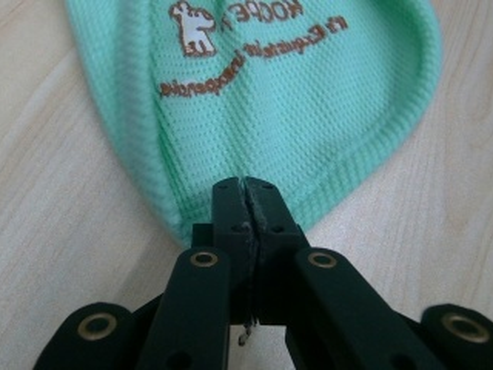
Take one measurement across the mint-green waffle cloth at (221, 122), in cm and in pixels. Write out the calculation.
True size ≈ 10.9 cm
Edges: (103, 122), (416, 122)
Apparent size = 416 - 103 = 313 px
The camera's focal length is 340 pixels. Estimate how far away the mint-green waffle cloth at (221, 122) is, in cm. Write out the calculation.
Depth = focal length * true size / apparent size = 340 * 10.9 / 313 = 11.8 cm
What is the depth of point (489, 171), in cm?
13.5
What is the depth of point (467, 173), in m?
0.13
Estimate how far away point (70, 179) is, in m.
0.11
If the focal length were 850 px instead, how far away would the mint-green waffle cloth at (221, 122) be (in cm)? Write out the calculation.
Depth = focal length * true size / apparent size = 850 * 10.9 / 313 = 29.6 cm
